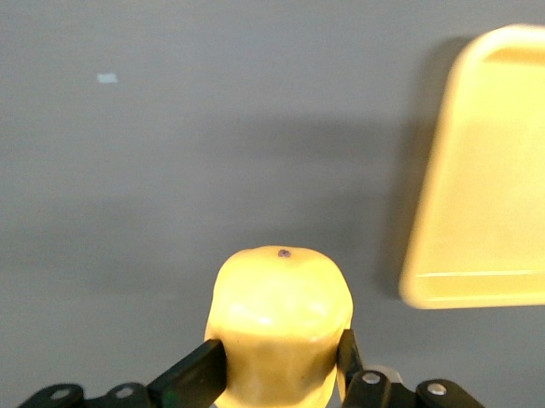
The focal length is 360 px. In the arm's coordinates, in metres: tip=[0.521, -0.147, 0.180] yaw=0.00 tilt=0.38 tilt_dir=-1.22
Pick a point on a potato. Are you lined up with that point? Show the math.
Potato: pixel (281, 326)
Where the gripper would land: (278, 364)
Error right in the picture ≈ 0.001 m
Error up in the picture ≈ 0.034 m
Picture right, in the arm's axes = (cos(yaw), sin(yaw)) = (cos(0.00), sin(0.00)) = (1.000, 0.000)
Picture up, in the arm's axes = (-sin(yaw), cos(yaw)) = (0.000, 1.000)
Move = error right × picture right + error up × picture up = 0.001 × (1.000, 0.000) + 0.034 × (0.000, 1.000) = (0.001, 0.034) m
New position = tip + move = (0.521, -0.147) + (0.001, 0.034) = (0.522, -0.113) m
Distance to move = √(0.001² + 0.034²) = 0.034 m
Lined up (within 0.02 m)? 0.034 ≥ 0.02, so no
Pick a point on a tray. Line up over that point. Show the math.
Tray: pixel (509, 186)
Where the gripper would land: (278, 364)
Error right in the picture ≈ 0.242 m
Error up in the picture ≈ 0.008 m
Picture right, in the arm's axes = (cos(yaw), sin(yaw)) = (cos(0.00), sin(0.00)) = (1.000, 0.000)
Picture up, in the arm's axes = (-sin(yaw), cos(yaw)) = (0.000, 1.000)
Move = error right × picture right + error up × picture up = 0.242 × (1.000, 0.000) + 0.008 × (0.000, 1.000) = (0.242, 0.008) m
New position = tip + move = (0.521, -0.147) + (0.242, 0.008) = (0.763, -0.139) m
Distance to move = √(0.242² + 0.008²) = 0.242 m
Lined up before the move (within 0.02 m)? 0.242 ≥ 0.02, so no
